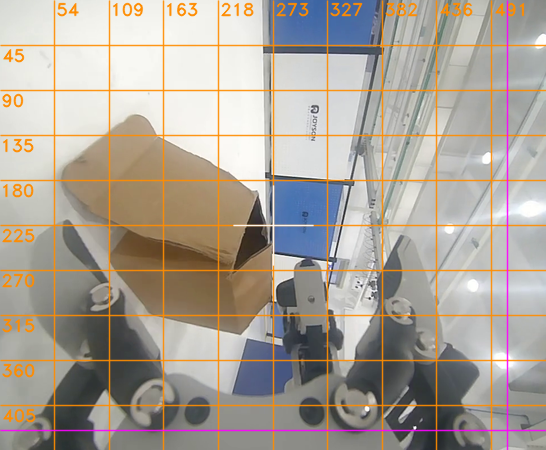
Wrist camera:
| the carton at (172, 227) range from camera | 0.5 feet. |
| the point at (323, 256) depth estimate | 14.8 feet. |
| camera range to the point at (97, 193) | 0.5 feet. |
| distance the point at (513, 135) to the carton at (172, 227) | 18.4 feet. |
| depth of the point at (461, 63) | 15.5 feet. |
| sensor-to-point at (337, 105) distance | 9.8 feet. |
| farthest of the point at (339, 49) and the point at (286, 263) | The point at (286, 263). |
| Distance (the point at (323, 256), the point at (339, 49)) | 9.6 feet. |
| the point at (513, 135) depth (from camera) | 13.4 feet. |
